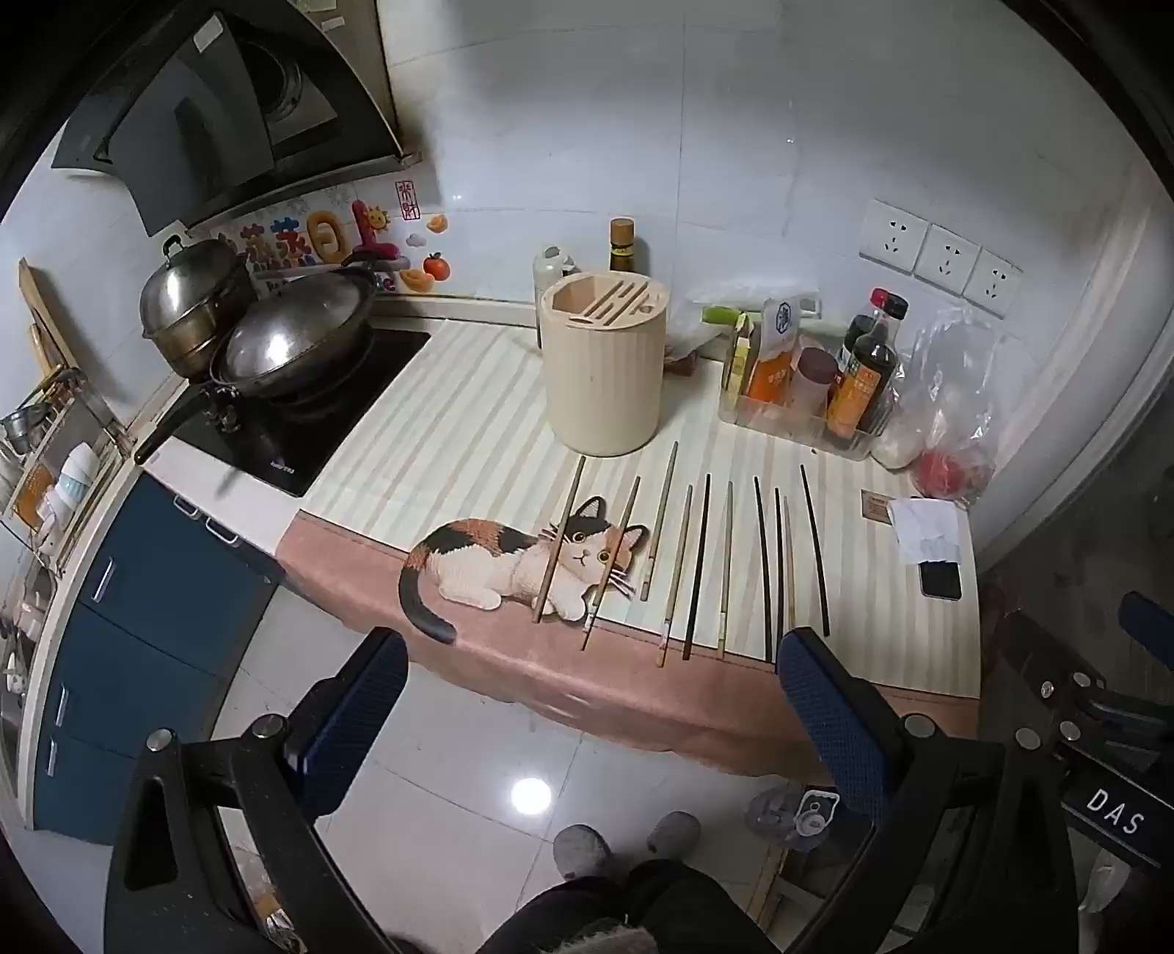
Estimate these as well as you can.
Measured from the camera, the wok at (293, 340) is 0.56 meters away.
Along the camera's viewing axis, the beige cylindrical utensil holder at (602, 366) is 0.46 meters out.
Width-wise, the beige cylindrical utensil holder at (602, 366) comes in at 0.14 meters.
